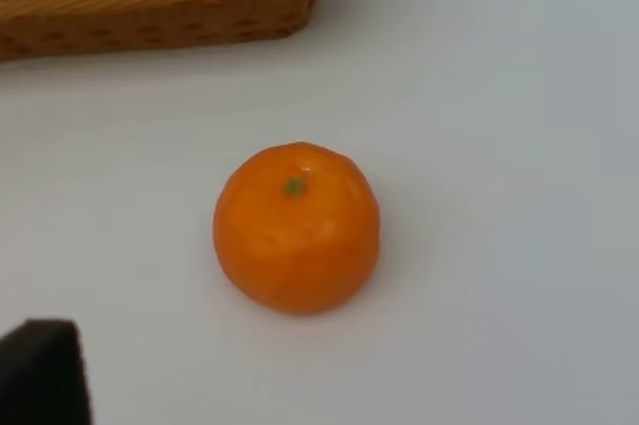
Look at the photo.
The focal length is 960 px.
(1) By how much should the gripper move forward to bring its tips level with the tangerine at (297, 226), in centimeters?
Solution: 24.3 centimeters
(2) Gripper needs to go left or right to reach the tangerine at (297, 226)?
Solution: left
